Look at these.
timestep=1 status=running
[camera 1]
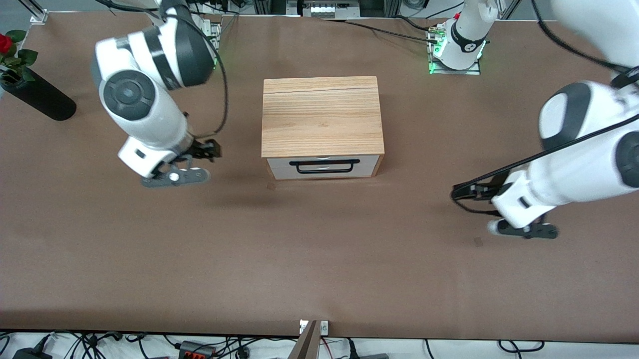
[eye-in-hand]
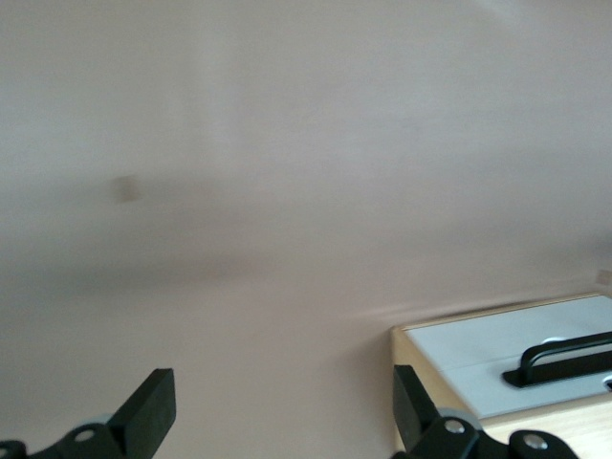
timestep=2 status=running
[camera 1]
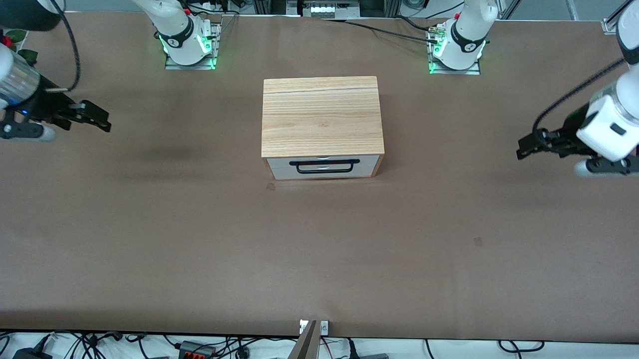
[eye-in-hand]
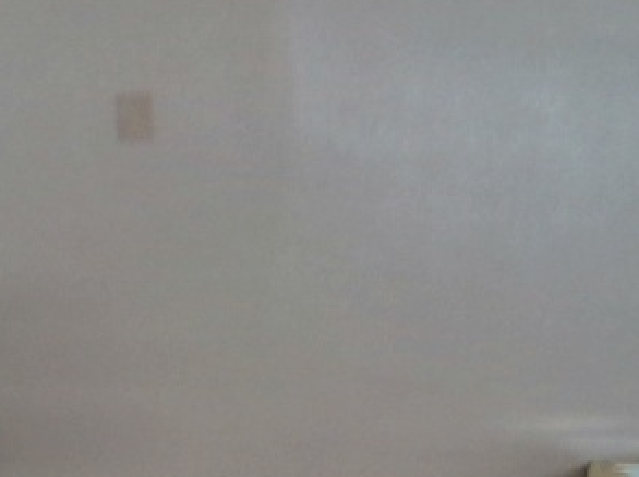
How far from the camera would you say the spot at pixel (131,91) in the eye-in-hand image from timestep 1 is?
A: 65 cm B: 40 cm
B
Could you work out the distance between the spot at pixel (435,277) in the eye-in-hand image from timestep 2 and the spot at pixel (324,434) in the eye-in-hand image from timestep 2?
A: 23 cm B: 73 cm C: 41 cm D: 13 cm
D
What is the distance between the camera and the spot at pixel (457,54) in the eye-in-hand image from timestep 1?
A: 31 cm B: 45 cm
B
